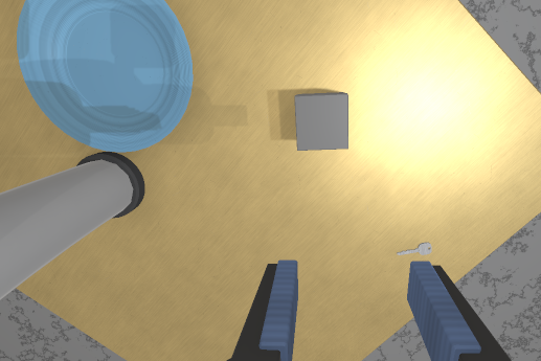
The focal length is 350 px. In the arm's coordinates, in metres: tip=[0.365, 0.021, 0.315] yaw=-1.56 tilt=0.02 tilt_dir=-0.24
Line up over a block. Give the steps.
Block: at (321, 120)
Where the gripper would land: (327, 137)
Gap right in the picture ≈ -0.006 m
Gap up in the picture ≈ 0.018 m
Picture right, in the arm's axes = (cos(yaw), sin(yaw)) = (cos(-1.56), sin(-1.56)) = (0.011, -1.000)
Picture up, in the arm's axes = (-sin(yaw), cos(yaw)) = (1.000, 0.011)
Move = gap right × picture right + gap up × picture up = -0.006 × (0.011, -1.000) + 0.018 × (1.000, 0.011) = (0.018, 0.006) m
Target = tip + move = (0.365, 0.021) + (0.018, 0.006) = (0.383, 0.027) m
Length of the move = √(0.018² + 0.006²) = 0.019 m
Already lined up (within 0.02 m)? 0.019 < 0.02, so yes
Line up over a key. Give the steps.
Key: at (421, 249)
Where the gripper would land: (327, 137)
Gap right in the picture ≈ 0.138 m
Gap up in the picture ≈ -0.172 m
Picture right, in the arm's axes = (cos(yaw), sin(yaw)) = (cos(-1.56), sin(-1.56)) = (0.011, -1.000)
Picture up, in the arm's axes = (-sin(yaw), cos(yaw)) = (1.000, 0.011)
Move = gap right × picture right + gap up × picture up = 0.138 × (0.011, -1.000) + (-0.172) × (1.000, 0.011) = (-0.170, -0.140) m
Target = tip + move = (0.365, 0.021) + (-0.170, -0.140) = (0.195, -0.119) m
Length of the move = √((-0.170)² + (-0.140)²) = 0.220 m
Already lined up (within 0.02 m)? 0.220 ≥ 0.02, so no
